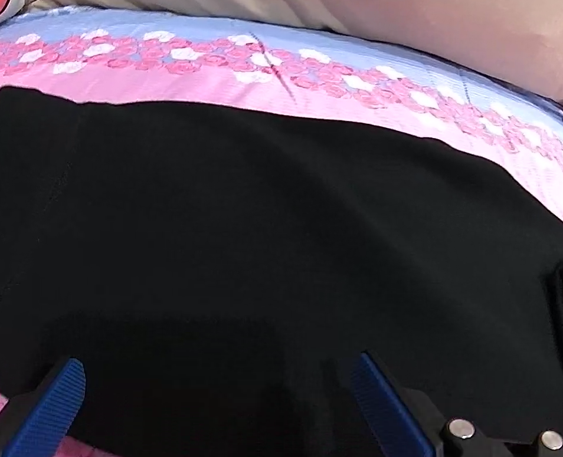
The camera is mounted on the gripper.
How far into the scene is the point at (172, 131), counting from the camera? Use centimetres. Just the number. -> 19.9
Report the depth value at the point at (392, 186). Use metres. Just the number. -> 0.221
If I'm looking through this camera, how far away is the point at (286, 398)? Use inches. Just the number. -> 5.2
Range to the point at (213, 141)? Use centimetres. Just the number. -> 20.2
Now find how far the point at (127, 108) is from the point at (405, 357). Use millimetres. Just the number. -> 208
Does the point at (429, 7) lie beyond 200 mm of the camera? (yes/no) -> yes
